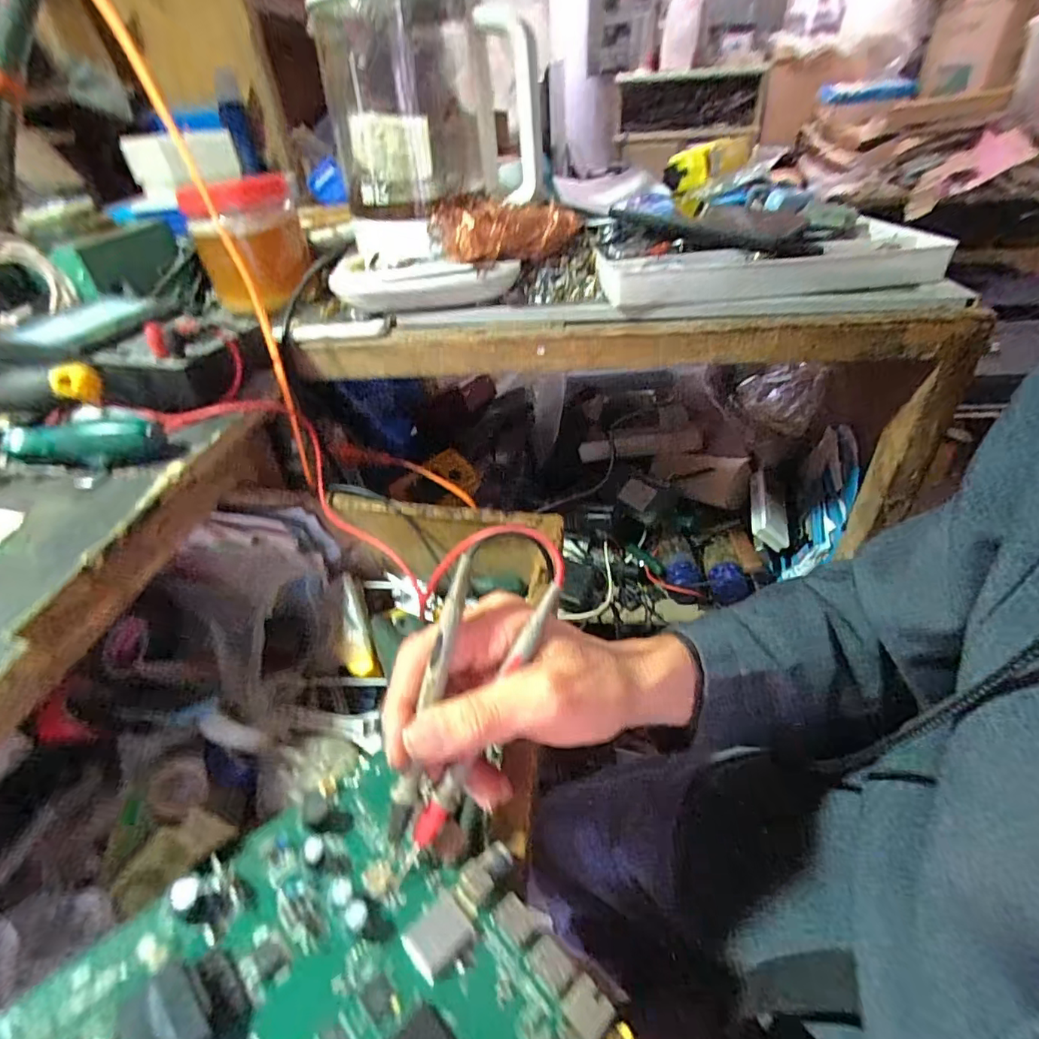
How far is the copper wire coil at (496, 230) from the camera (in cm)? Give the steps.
Edge pixels: (428, 229), (582, 229)
Actual span ≈ 13.5 cm
Span in pixels = 582 - 428 = 154 px
Focal length ≈ 530 px
Distance from the camera = focal length * actual span / span in pixels = 530 * 13.5 / 154 = 46.5 cm
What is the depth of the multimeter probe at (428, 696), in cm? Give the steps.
Edge pixels: (470, 550), (394, 842)
Actual span ≈ 13.5 cm
Span in pixels = sqrt((470 - 394)^2 + (842 - 550)^2) = 302 px
Distance from the camera = focal length * actual span / span in pixels = 530 * 13.5 / 302 = 23.7 cm
